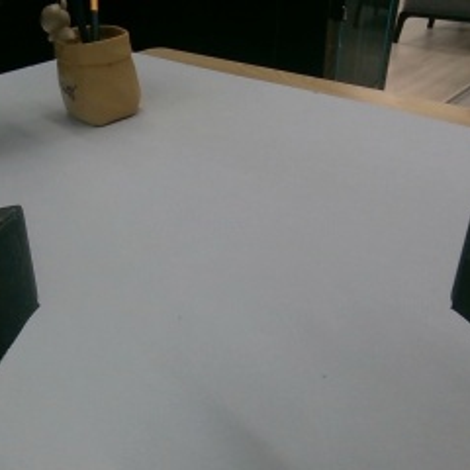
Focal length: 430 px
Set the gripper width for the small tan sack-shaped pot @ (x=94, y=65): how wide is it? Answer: 0.072 m
